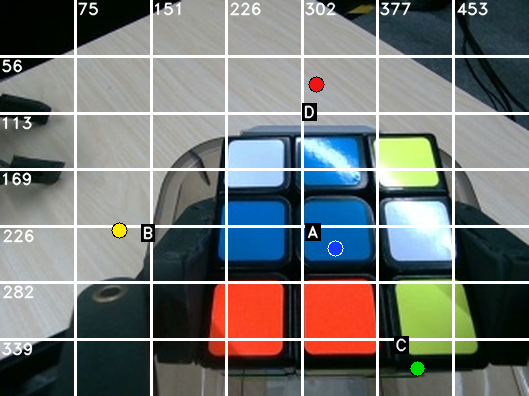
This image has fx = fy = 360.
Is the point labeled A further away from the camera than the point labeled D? No
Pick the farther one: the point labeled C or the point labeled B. point labeled B
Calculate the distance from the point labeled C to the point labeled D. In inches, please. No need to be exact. 15
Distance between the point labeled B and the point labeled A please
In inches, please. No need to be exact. 11
